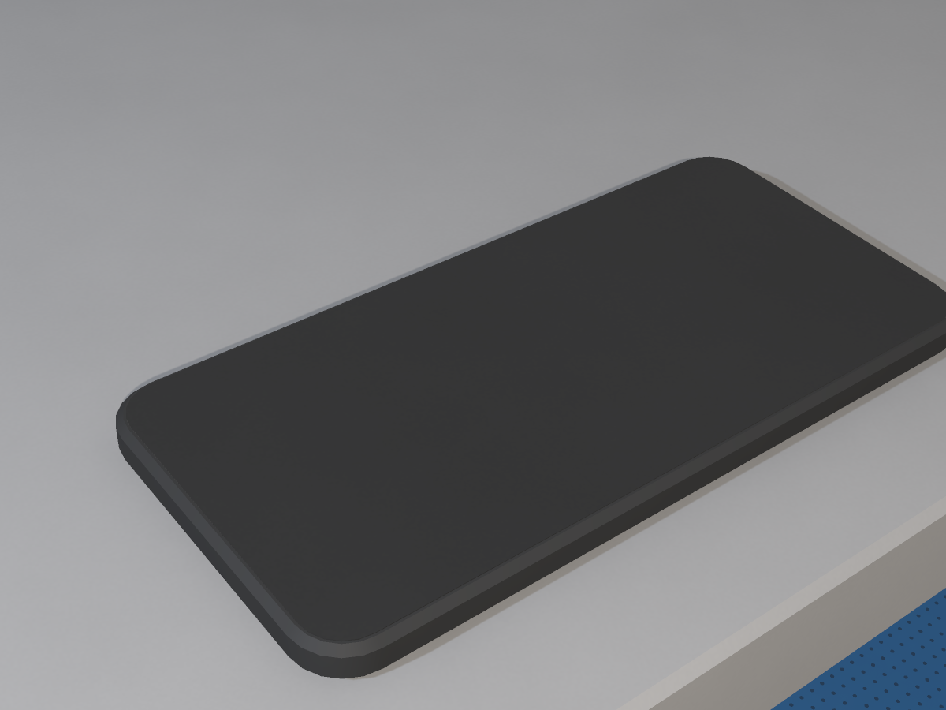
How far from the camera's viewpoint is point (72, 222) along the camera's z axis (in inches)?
12.78

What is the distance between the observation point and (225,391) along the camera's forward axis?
0.886ft

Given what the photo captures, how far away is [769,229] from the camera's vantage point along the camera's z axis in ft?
1.041

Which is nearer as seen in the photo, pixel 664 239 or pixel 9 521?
pixel 9 521

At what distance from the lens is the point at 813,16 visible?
16.36 inches

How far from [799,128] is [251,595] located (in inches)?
7.86

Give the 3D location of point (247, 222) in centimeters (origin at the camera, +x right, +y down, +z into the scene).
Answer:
(-5.0, -2.9, 32.7)

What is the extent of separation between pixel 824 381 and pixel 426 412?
0.076m

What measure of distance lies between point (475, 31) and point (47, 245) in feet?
0.459

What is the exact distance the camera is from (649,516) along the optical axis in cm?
25.8

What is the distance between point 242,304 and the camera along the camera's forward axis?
11.97 inches

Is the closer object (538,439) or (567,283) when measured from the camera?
(538,439)

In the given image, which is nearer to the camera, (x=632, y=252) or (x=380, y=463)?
(x=380, y=463)

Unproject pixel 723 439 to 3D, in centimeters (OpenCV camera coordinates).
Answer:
(4.5, 1.5, 26.5)

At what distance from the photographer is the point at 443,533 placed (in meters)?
0.245

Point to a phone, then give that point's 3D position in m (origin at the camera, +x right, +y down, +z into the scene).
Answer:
(518,405), at (0.008, 0.009, 0.270)

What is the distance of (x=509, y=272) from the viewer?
0.991 feet
